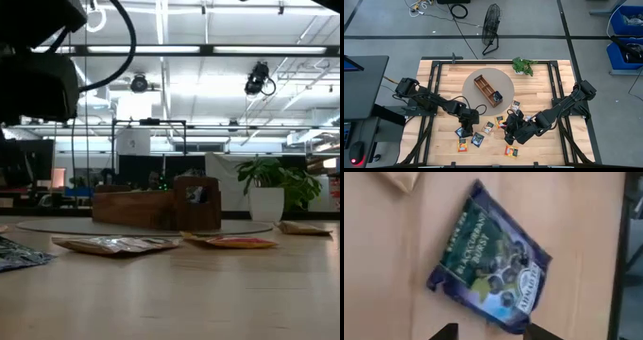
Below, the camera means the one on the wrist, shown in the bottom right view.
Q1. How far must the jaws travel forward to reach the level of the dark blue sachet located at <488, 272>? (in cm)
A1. 4.1 cm in the pointing direction.

